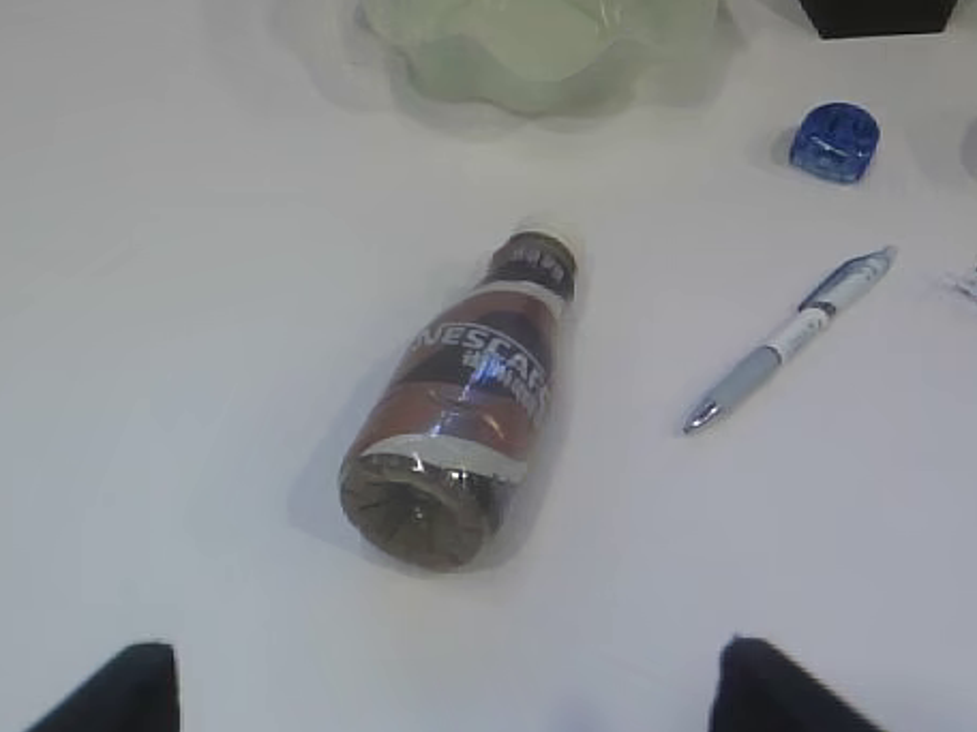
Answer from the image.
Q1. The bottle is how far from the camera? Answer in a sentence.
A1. The depth of the bottle is 348 millimetres.

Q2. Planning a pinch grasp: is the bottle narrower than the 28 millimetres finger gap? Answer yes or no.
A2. no

